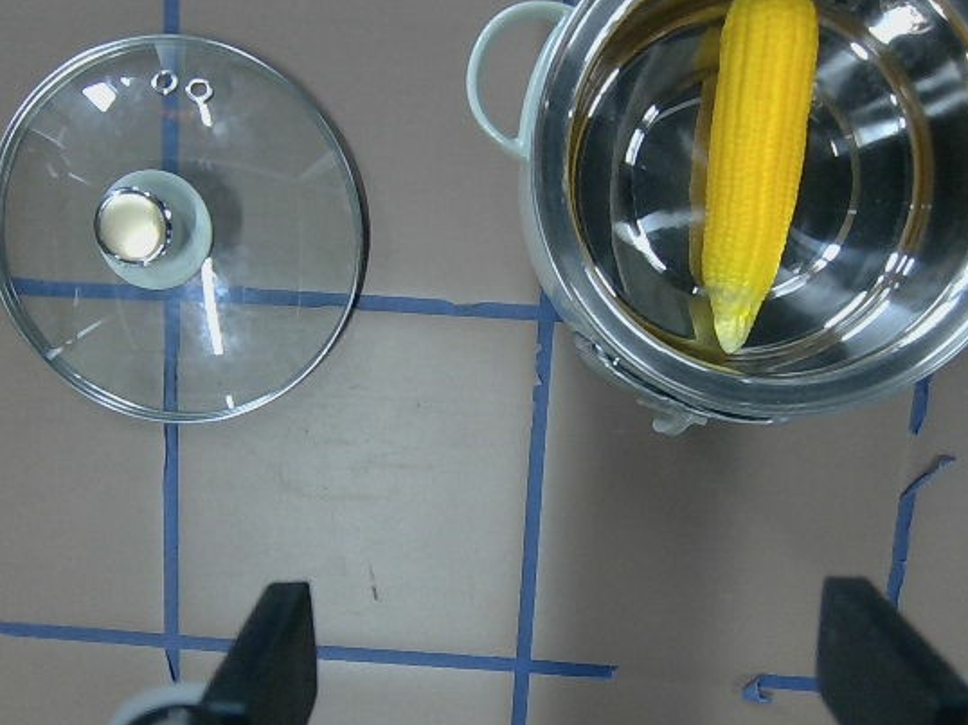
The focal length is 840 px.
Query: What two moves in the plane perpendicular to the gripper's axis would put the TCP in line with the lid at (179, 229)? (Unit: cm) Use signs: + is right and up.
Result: (-20.4, 6.6)
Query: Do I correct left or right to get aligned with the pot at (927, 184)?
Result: right
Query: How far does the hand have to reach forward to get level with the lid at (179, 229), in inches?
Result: 13.2
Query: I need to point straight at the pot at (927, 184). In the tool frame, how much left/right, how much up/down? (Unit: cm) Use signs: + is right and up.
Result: (19.7, 8.9)
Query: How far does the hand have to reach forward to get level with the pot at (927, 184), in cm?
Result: 29.7
